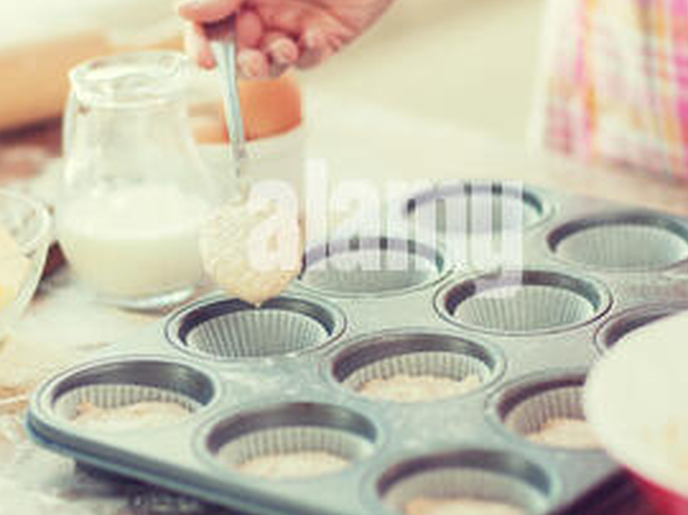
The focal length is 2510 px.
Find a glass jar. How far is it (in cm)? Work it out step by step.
Position in the image: (133, 182)
Edges: (126, 54), (138, 307)
Apparent size = √((138 − 126)² + (307 − 54)²) = 253 px
True size ≈ 11.7 cm
Depth = focal length × true size ÷ apparent size = 2510 × 11.7 ÷ 253 = 116.1 cm
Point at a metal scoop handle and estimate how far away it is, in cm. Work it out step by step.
Position in the image: (230, 93)
Edges: (220, 21), (243, 195)
Apparent size = √((243 − 220)² + (195 − 21)²) = 176 px
True size ≈ 8.0 cm
Depth = focal length × true size ÷ apparent size = 2510 × 8.0 ÷ 176 = 114.1 cm
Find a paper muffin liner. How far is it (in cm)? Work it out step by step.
Position in the image: (291, 439)
Edges: (207, 444), (375, 437)
Apparent size = √((375 − 207)² + (444 − 437)²) = 168 px
True size ≈ 6.7 cm
Depth = focal length × true size ÷ apparent size = 2510 × 6.7 ÷ 168 = 100.1 cm
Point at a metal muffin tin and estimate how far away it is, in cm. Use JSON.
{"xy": [419, 335], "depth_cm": 104.9}
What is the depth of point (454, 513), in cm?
94.3
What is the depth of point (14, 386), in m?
1.083
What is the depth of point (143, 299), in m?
1.157
